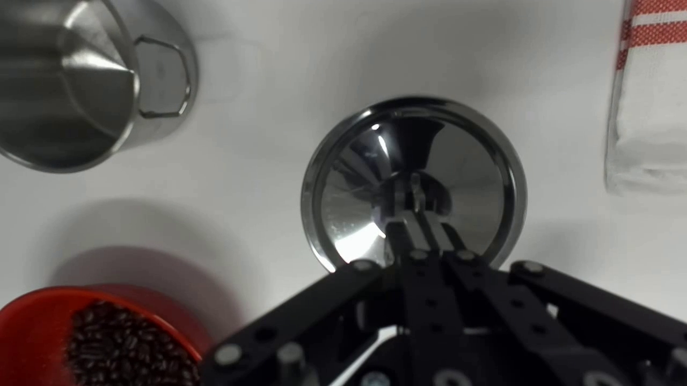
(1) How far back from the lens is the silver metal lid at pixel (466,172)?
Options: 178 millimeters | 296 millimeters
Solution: 178 millimeters
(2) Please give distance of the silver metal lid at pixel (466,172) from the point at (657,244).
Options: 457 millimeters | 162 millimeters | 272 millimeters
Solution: 162 millimeters
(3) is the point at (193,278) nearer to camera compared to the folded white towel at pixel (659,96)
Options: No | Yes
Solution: No
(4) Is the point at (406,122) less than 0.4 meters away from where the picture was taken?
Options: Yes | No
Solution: Yes
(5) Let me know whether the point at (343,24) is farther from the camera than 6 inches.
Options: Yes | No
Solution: Yes
